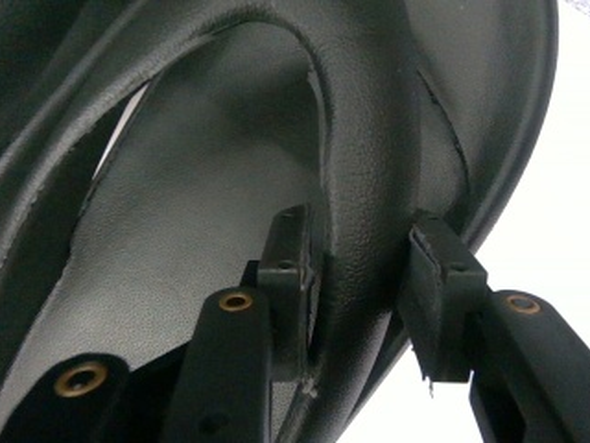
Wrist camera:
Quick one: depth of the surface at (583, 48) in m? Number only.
0.30
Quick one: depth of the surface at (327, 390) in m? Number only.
0.09
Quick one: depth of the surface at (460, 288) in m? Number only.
0.07
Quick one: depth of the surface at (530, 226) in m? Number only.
0.30
